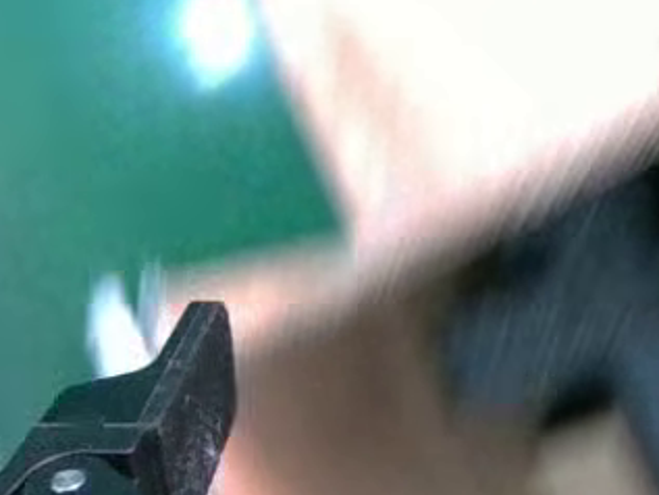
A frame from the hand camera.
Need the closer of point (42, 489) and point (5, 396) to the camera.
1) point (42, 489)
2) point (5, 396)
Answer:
1)
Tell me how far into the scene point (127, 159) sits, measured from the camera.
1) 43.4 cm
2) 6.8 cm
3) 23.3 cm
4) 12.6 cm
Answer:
1)
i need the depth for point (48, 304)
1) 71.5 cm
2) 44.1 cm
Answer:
2)
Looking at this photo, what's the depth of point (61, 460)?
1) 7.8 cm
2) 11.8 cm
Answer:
2)
